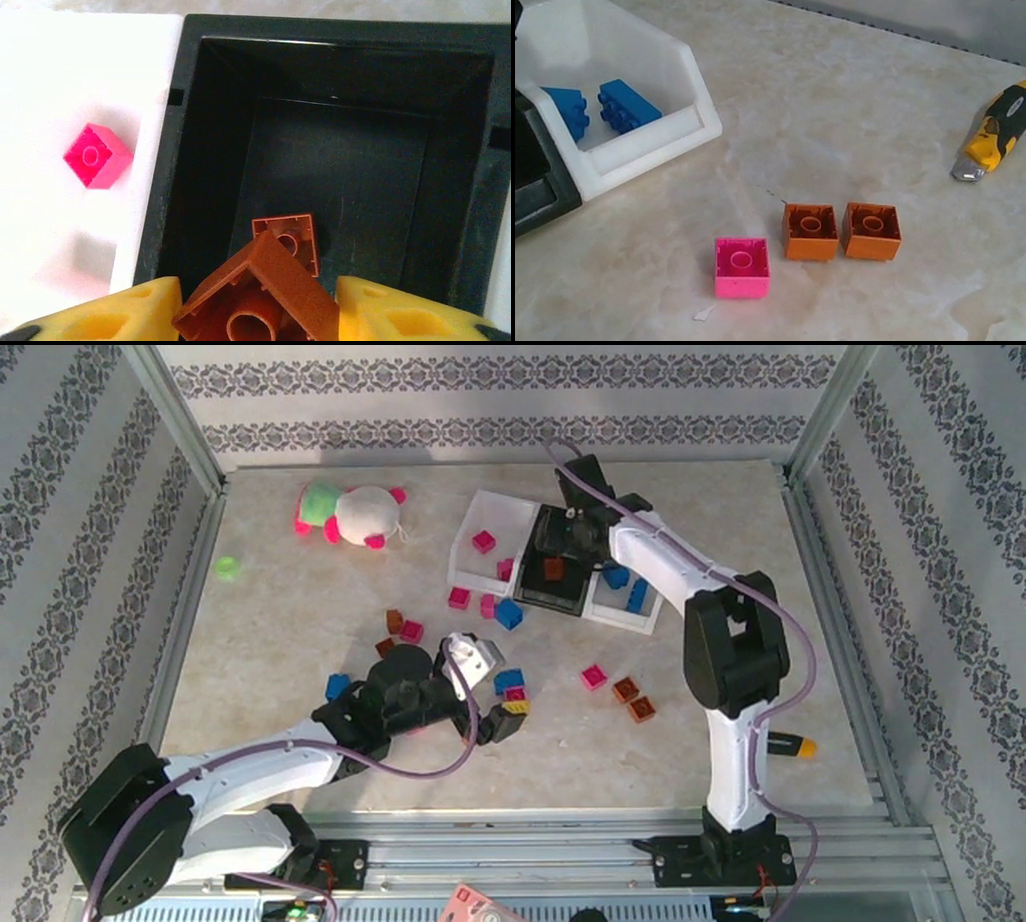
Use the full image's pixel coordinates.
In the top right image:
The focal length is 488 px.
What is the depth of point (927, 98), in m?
0.456
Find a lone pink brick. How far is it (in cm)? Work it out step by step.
Location: (740, 268)
Edges: (741, 237), (741, 298)
Size in the image = 298 - 237 = 61 px
Real size: about 3.7 cm
Depth = focal length * real size / size in the image = 488 * 3.7 / 61 = 29.6 cm
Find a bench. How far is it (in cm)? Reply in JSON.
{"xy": [950, 326], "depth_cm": 28.6}
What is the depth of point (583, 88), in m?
0.446
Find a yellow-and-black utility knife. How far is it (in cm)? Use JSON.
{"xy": [998, 130], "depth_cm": 39.1}
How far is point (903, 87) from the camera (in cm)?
46.9
